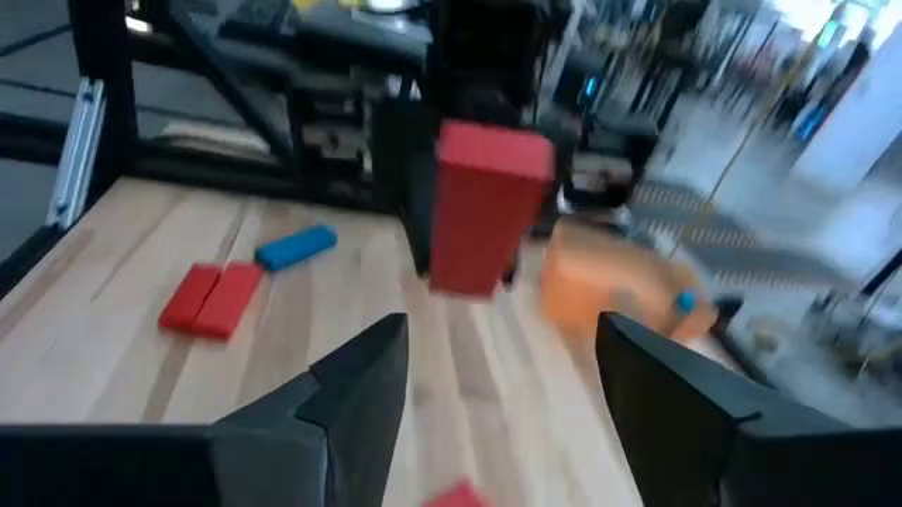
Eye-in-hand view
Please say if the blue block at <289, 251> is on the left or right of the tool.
Left.
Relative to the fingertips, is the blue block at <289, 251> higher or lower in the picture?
Higher.
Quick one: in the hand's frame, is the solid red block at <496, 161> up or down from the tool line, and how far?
Up 0.036 metres.
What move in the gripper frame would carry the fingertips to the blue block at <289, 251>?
Left 0.187 metres / down 0.107 metres / forward 0.354 metres.
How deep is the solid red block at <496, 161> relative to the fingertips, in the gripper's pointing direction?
0.029 metres.
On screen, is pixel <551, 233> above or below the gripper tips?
Above.
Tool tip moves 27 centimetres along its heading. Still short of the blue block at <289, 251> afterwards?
Yes.
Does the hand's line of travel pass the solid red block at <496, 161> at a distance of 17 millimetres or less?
No.
